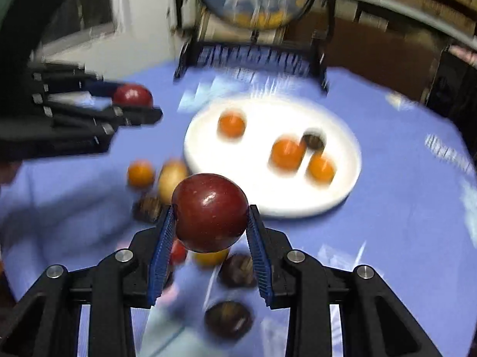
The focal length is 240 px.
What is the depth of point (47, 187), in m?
0.303
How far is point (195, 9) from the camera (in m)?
1.505
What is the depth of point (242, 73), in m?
0.613
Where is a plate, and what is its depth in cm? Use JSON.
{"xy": [279, 194], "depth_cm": 28.7}
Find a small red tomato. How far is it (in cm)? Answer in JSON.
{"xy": [178, 251], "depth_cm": 21.6}
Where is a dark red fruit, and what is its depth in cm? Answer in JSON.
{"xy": [210, 204], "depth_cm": 10.4}
